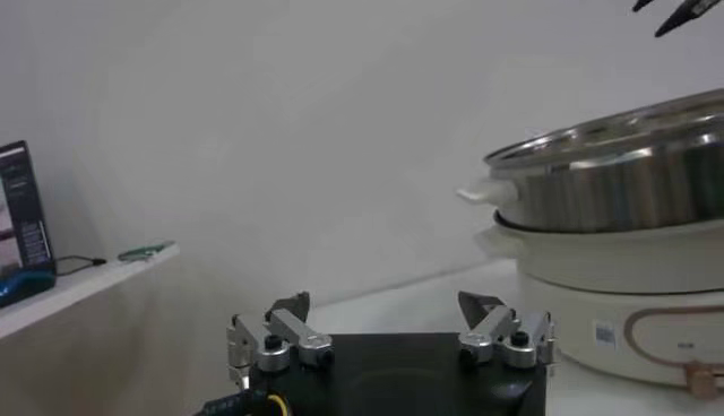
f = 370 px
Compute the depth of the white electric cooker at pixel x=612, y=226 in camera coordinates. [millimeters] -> Roughly 302 mm
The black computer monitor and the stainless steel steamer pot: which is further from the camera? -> The black computer monitor
